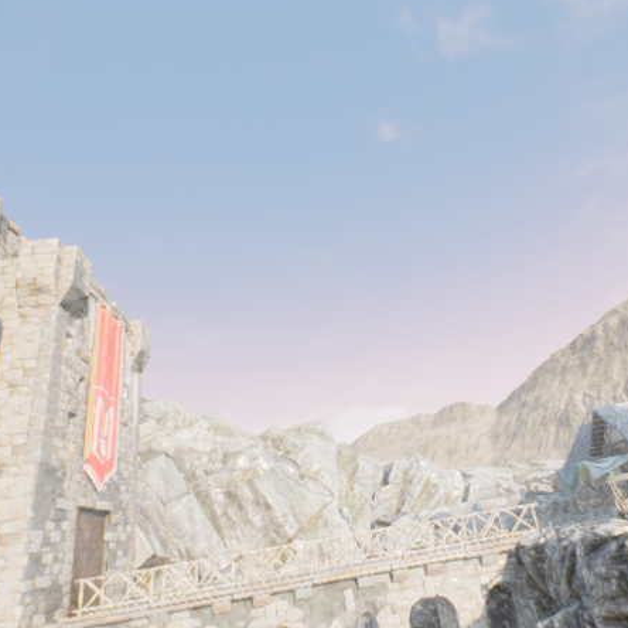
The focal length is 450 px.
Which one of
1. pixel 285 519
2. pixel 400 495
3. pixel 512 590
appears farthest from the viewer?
pixel 400 495

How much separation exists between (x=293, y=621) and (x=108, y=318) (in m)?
16.4

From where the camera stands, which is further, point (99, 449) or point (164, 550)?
point (164, 550)

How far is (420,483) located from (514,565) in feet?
70.5

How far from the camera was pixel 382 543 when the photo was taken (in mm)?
32905

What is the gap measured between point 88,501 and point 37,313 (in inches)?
324

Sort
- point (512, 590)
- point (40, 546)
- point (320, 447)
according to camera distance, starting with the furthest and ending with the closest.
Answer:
point (320, 447) → point (512, 590) → point (40, 546)

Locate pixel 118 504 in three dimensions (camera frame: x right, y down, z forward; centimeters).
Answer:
(-941, 941, 2269)

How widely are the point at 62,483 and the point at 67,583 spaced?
12.1ft

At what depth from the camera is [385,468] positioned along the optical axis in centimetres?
4395

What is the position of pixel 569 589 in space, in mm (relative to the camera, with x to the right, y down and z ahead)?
(7904, 8522, 12866)

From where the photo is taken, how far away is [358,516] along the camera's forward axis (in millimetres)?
35916

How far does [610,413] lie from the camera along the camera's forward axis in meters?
27.4

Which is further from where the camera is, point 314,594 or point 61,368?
point 61,368

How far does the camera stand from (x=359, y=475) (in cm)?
4096

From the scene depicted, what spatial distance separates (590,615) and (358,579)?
802 centimetres

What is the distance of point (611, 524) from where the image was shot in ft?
39.1

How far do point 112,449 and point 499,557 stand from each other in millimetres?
18255

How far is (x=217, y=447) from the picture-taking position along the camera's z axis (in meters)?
37.0

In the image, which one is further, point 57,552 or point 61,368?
point 61,368

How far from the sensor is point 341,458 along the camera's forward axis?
43.3m

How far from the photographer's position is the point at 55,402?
18712mm

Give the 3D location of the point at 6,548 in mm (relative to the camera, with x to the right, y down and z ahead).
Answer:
(-10180, 7923, 15847)
